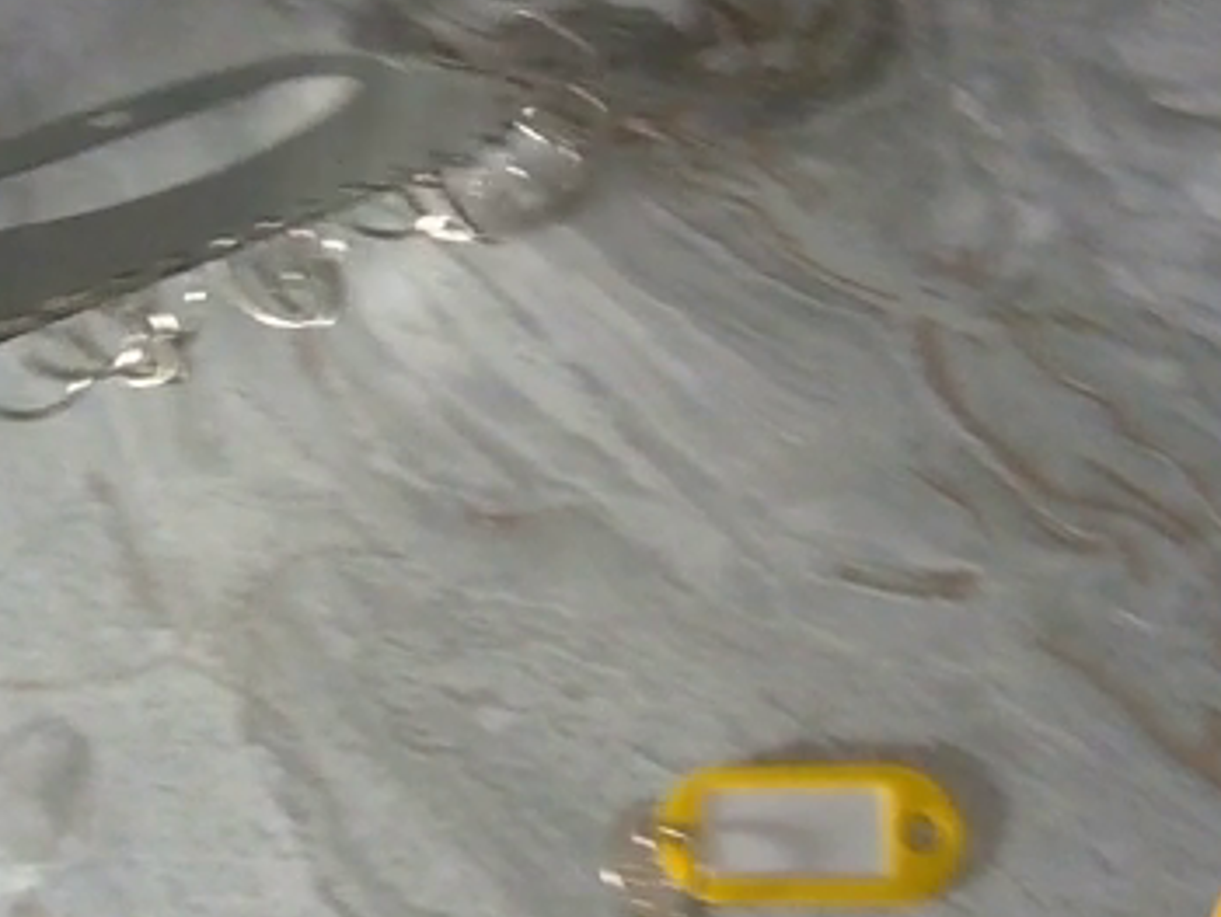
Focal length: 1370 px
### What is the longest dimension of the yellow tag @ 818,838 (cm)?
4.9 centimetres.

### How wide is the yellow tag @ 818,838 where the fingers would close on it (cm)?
2.2 centimetres.

